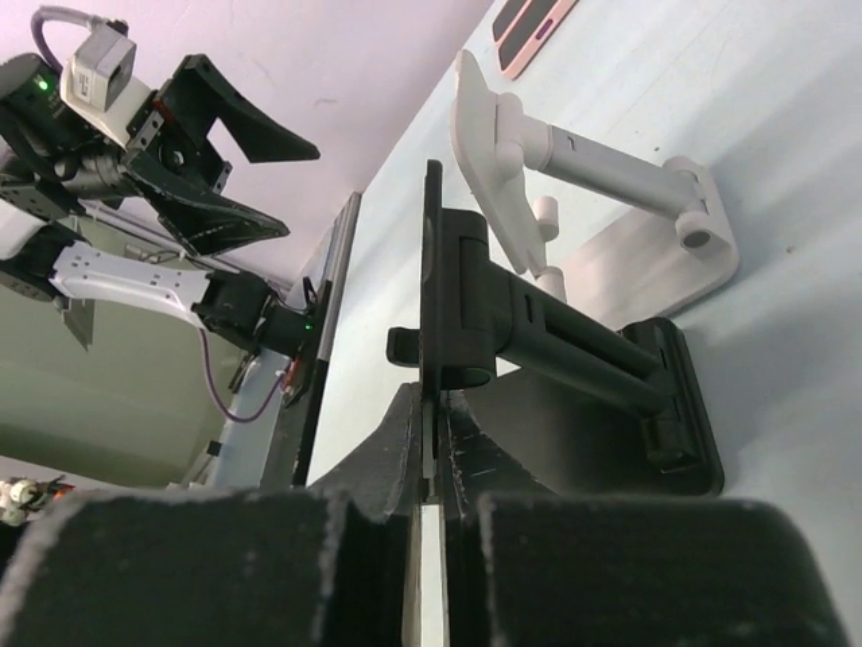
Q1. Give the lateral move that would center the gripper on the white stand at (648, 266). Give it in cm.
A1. right by 9.3 cm

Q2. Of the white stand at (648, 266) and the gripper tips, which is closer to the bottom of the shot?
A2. the gripper tips

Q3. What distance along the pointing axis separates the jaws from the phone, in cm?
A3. 43.3 cm

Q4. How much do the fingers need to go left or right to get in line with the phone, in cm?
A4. right by 8.2 cm

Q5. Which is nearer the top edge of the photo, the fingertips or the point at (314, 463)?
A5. the fingertips

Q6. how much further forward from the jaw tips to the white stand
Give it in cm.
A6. 8.4 cm

